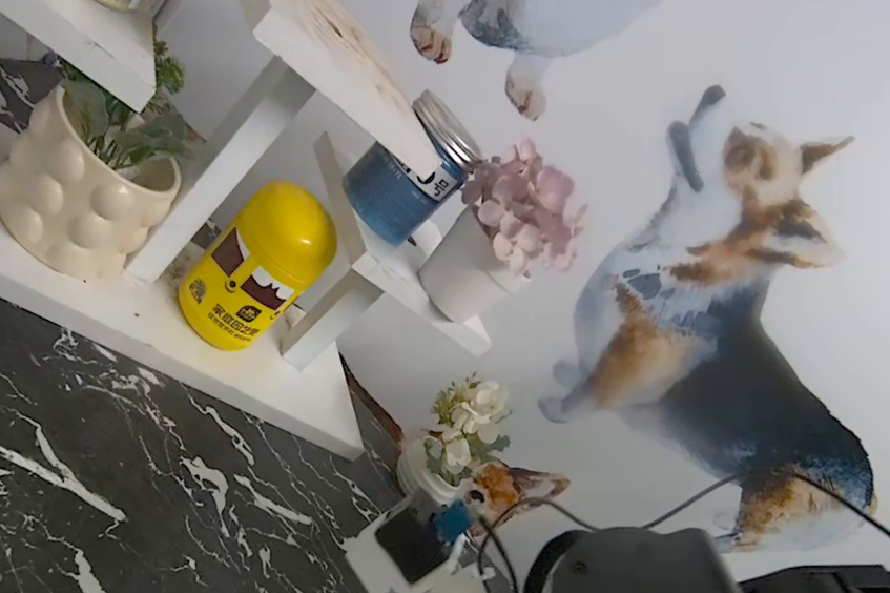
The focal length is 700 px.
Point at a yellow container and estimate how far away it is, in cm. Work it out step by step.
Position in the image: (264, 260)
Endpoints: (201, 337), (317, 199)
Apparent size = sqrt((317 - 201)^2 + (337 - 199)^2) = 180 px
Actual size: about 13.0 cm
Distance from the camera = focal length * actual size / apparent size = 700 * 13.0 / 180 = 50.6 cm
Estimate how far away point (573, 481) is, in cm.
74.7
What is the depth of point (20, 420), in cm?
39.6
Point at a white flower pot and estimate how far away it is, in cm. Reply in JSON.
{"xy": [82, 211], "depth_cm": 43.6}
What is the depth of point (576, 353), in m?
0.705
